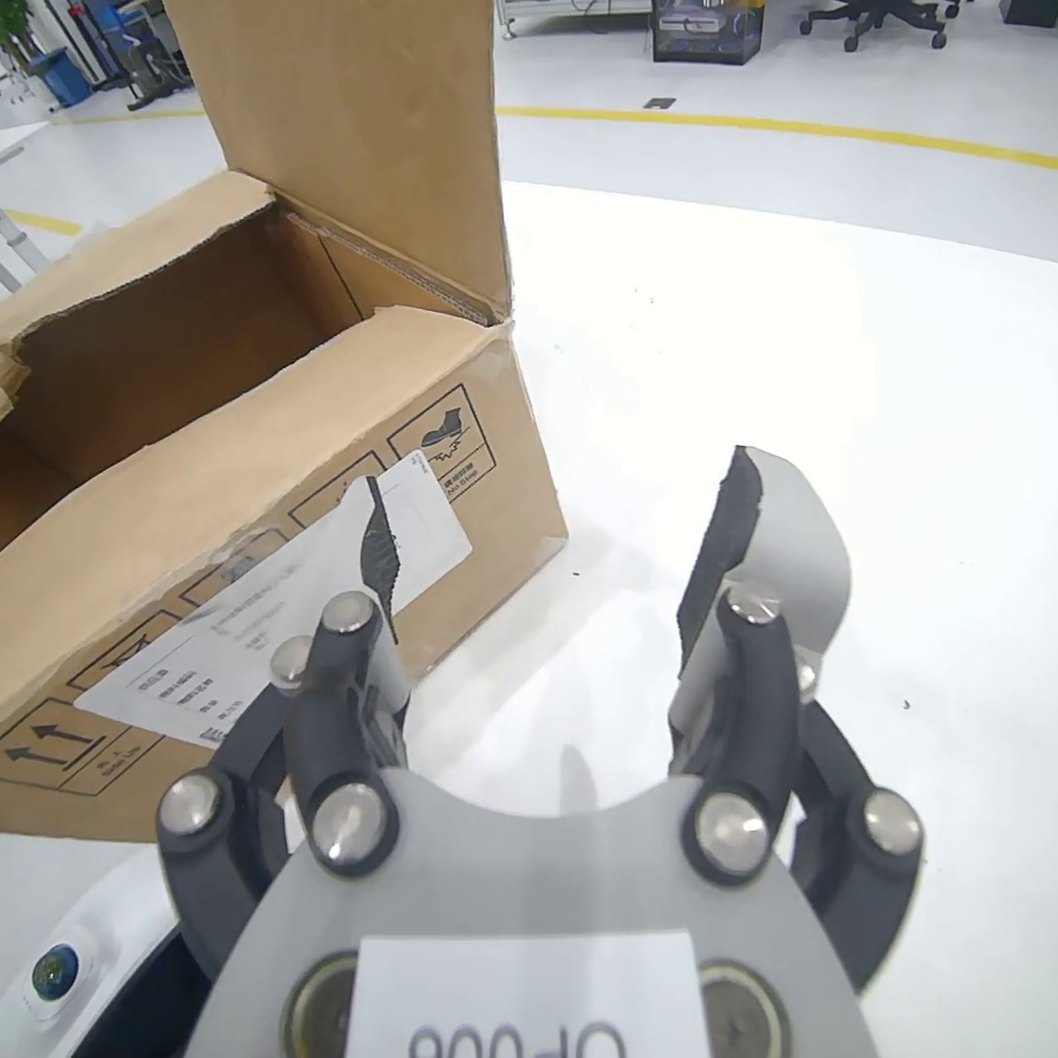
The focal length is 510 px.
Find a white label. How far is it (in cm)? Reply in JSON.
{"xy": [596, 994], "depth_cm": 4.6}
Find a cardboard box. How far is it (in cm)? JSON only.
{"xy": [175, 398], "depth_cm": 35.4}
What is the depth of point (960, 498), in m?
0.27
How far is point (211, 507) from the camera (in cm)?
16.1
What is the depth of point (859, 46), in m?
2.24
